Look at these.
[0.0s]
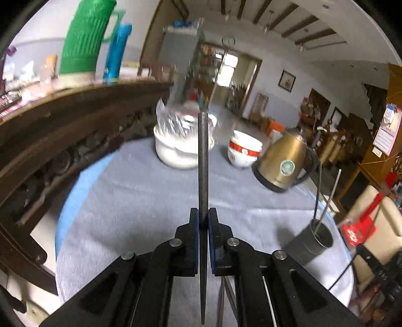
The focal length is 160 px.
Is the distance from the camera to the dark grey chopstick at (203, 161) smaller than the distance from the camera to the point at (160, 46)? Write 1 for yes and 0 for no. 1
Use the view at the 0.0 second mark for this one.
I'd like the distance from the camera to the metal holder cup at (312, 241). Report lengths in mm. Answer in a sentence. From where the picture was taken, the metal holder cup at (312, 241) is about 196 mm away.
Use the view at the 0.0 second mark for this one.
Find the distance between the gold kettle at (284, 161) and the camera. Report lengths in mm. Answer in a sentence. The distance between the lens and the gold kettle at (284, 161) is 411 mm.
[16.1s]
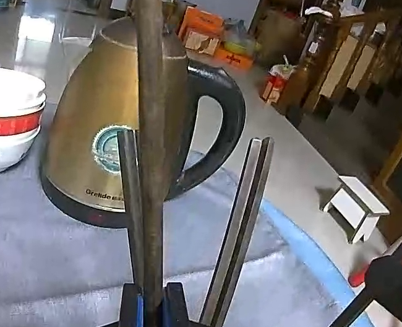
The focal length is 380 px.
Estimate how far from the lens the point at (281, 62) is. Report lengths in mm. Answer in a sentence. The point at (281, 62) appears at a camera distance of 4543 mm.
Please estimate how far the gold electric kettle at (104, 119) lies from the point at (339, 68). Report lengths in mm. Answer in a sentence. As the crow flies, the gold electric kettle at (104, 119) to the point at (339, 68) is 3063 mm.
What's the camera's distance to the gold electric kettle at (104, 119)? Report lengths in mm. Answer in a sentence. The gold electric kettle at (104, 119) sits 361 mm from the camera.
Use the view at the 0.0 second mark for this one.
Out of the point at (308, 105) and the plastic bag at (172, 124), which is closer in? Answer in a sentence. Between the point at (308, 105) and the plastic bag at (172, 124), the one that comes first in depth is the plastic bag at (172, 124).
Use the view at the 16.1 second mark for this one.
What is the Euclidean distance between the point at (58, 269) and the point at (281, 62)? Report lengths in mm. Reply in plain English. Straight-line distance, the point at (58, 269) to the point at (281, 62): 4564 mm.
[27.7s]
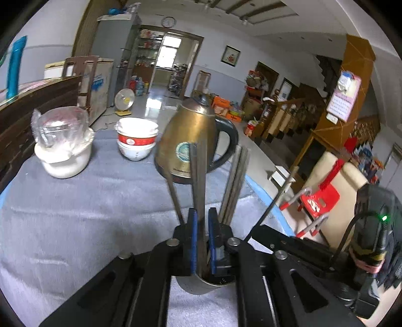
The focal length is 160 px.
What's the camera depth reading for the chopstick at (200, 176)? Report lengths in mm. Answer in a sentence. Relative to the camera, the chopstick at (200, 176) sits at a depth of 141 mm.
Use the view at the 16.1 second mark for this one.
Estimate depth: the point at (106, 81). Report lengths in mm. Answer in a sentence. In camera coordinates, the point at (106, 81) has a depth of 355 mm.
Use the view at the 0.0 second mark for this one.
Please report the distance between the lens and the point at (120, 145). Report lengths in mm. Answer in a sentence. The distance from the camera to the point at (120, 145) is 396 mm.
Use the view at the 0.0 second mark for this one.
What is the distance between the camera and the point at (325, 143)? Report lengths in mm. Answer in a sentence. The depth of the point at (325, 143) is 2292 mm.
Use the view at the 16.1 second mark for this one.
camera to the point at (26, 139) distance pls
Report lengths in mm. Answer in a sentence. From the lens, the point at (26, 139) is about 402 mm away.
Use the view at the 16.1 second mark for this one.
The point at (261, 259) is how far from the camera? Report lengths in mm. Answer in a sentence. The distance between the lens and the point at (261, 259) is 463 mm.
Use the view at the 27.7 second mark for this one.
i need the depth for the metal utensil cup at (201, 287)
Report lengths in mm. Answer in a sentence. The camera depth at the metal utensil cup at (201, 287) is 170 mm.
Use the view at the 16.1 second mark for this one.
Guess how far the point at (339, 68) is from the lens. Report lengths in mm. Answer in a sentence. The point at (339, 68) has a depth from the camera of 3033 mm.
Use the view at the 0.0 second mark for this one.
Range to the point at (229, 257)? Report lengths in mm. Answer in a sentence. The estimated depth of the point at (229, 257) from the camera is 70 mm.
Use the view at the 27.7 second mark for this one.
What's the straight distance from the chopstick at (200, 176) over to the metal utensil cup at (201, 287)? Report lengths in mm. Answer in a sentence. Between the chopstick at (200, 176) and the metal utensil cup at (201, 287), the distance is 156 mm.
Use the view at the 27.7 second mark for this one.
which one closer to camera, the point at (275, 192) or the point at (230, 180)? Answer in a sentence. Of the point at (275, 192) and the point at (230, 180), nearest the camera position is the point at (230, 180).
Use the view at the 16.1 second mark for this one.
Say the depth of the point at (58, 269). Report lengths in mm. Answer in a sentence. From the lens, the point at (58, 269) is about 337 mm away.
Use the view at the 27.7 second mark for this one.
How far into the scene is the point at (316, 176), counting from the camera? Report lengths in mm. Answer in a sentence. The image puts the point at (316, 176) at a depth of 1434 mm.
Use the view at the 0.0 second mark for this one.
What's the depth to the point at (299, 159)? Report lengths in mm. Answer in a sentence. The camera is separated from the point at (299, 159) by 391 mm.
